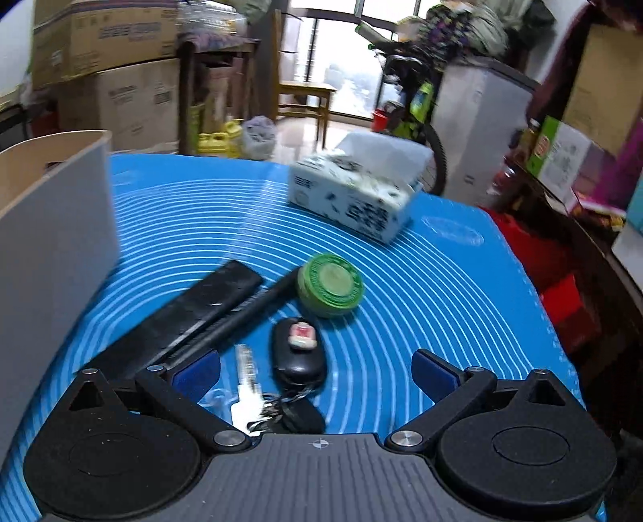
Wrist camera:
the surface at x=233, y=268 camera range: 23.0cm
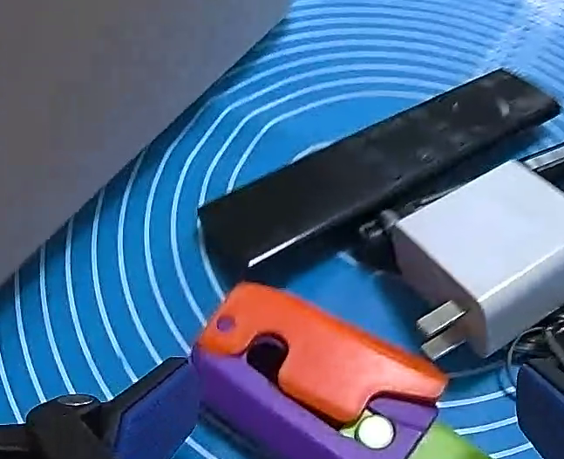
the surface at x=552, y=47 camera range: 31.3cm
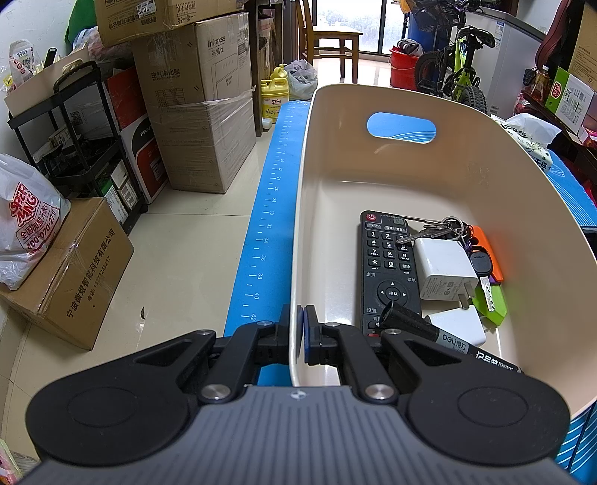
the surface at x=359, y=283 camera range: 22.8cm
